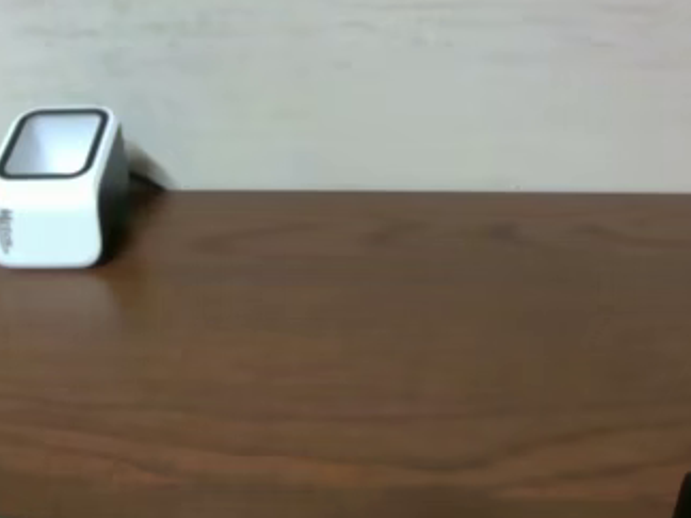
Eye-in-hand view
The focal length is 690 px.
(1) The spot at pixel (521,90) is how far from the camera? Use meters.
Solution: 0.560 m
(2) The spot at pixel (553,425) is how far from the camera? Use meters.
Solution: 0.350 m
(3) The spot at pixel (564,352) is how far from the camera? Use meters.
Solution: 0.404 m
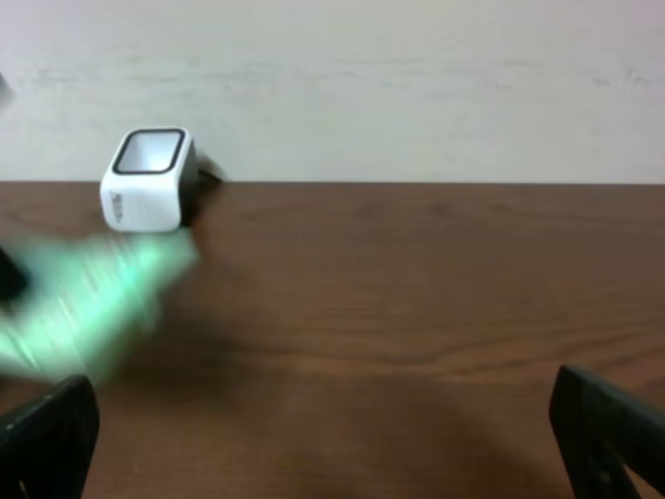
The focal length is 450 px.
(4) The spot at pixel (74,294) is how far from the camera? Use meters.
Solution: 0.200 m
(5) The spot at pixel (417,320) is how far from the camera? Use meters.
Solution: 0.367 m
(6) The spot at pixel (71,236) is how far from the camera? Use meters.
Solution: 0.494 m
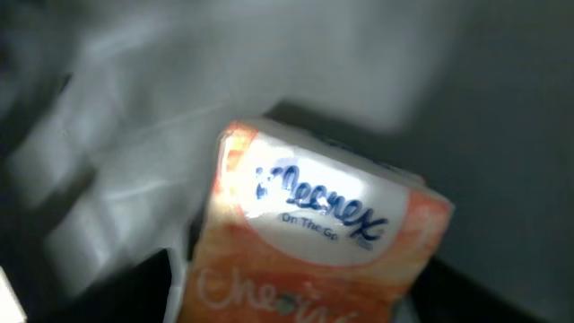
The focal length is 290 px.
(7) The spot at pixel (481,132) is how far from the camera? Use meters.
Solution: 0.084 m
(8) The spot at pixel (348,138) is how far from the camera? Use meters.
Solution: 0.088 m
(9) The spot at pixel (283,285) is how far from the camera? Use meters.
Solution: 0.066 m
